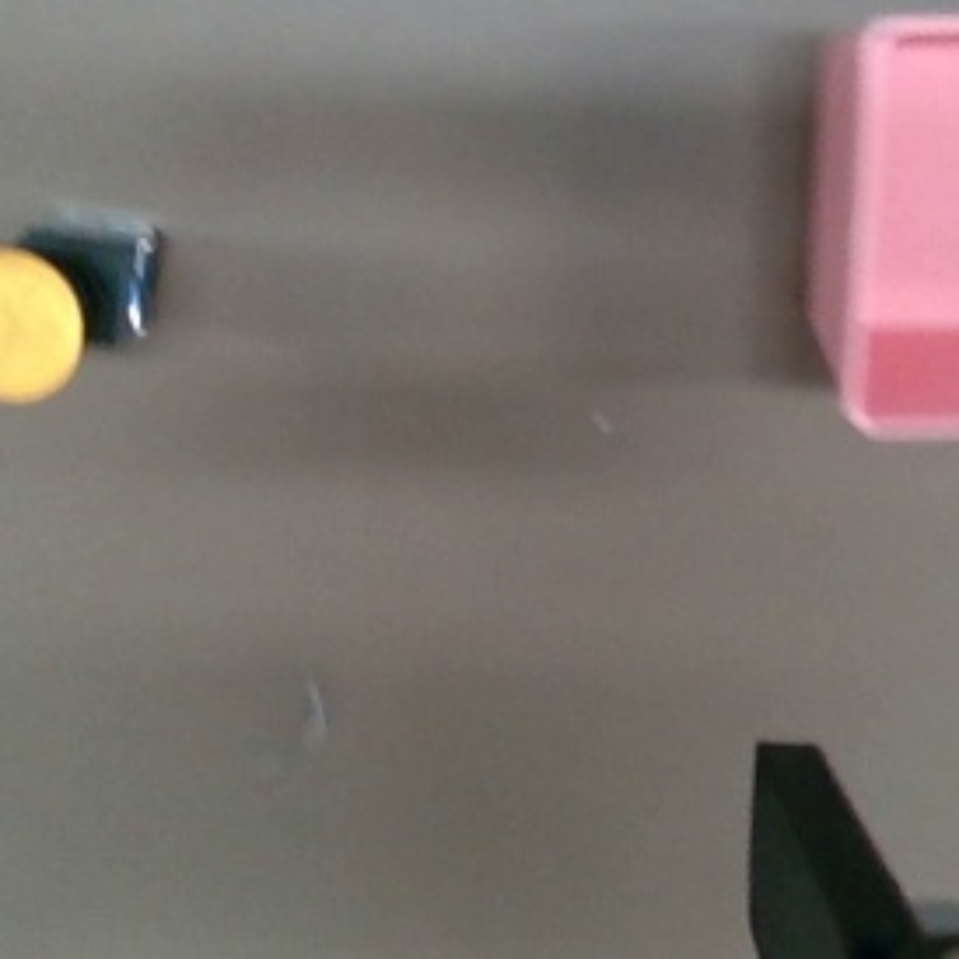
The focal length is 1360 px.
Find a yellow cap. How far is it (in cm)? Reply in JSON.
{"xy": [8, 313], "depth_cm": 34.3}
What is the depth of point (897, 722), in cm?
46.2
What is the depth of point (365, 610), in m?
0.451
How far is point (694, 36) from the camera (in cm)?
40.3
